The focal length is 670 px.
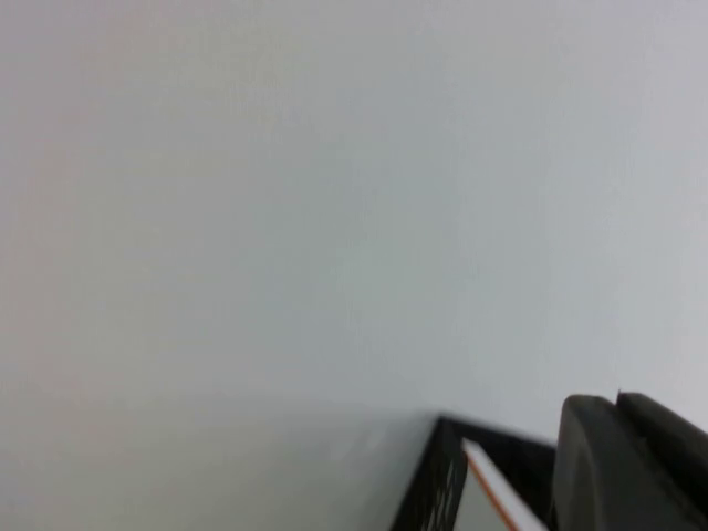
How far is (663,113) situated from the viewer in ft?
1.842

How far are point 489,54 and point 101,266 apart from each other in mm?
359

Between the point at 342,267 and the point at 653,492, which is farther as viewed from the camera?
the point at 342,267

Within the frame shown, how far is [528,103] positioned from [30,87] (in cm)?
39.5

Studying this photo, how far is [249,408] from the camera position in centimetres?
58.5

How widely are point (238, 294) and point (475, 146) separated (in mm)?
232

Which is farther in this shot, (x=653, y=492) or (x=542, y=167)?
(x=542, y=167)

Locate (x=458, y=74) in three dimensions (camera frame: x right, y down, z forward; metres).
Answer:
(0.083, -0.159, 0.546)

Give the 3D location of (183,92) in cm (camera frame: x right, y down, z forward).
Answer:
(-13.7, -14.2, 53.6)

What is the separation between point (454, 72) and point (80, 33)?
294mm

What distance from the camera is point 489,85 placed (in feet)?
1.801

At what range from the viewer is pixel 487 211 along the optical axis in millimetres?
566

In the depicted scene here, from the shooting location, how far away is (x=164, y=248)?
0.555 meters

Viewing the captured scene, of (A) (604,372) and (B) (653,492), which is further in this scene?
(A) (604,372)

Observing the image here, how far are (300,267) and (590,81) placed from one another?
28.2 cm

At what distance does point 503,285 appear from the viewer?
1.895 ft

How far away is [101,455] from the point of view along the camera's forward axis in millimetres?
585

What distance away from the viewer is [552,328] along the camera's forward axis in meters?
0.588

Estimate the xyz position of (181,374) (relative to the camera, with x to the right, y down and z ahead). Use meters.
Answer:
(-0.148, 0.088, 0.574)

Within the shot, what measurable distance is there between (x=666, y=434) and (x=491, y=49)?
49.6 centimetres

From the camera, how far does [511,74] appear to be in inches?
21.59
